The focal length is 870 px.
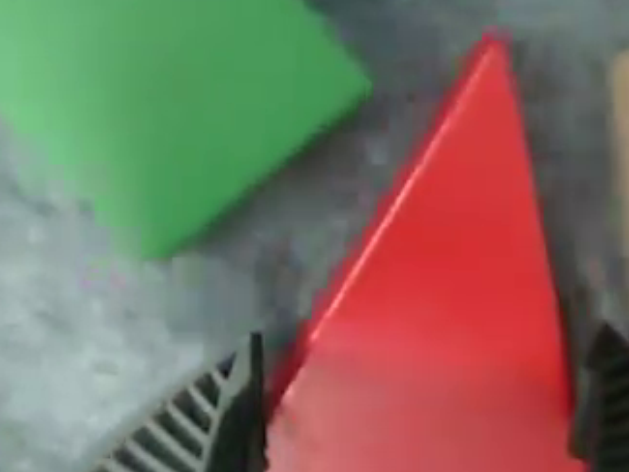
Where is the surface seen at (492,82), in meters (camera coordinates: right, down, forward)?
(0.020, -0.017, 0.096)

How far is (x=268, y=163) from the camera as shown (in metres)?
0.098

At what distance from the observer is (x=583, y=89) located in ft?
0.343

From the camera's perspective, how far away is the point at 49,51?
9.4 centimetres

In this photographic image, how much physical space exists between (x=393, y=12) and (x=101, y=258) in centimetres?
4.8

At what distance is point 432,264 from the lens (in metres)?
0.105

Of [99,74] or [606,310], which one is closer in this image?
[99,74]

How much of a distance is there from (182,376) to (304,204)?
30 mm

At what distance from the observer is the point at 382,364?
0.112 metres

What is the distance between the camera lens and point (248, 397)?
0.109 metres

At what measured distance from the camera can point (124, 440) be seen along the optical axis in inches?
3.93

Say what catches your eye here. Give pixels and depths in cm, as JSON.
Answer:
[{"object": "red triangle", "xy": [446, 295], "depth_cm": 10.7}, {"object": "green square", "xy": [148, 37], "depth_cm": 9.3}]

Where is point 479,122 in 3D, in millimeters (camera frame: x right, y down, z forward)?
(18, -13, 98)

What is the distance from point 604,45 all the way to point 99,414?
0.083 metres

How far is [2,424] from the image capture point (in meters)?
0.124

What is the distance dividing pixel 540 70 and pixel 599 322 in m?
0.035
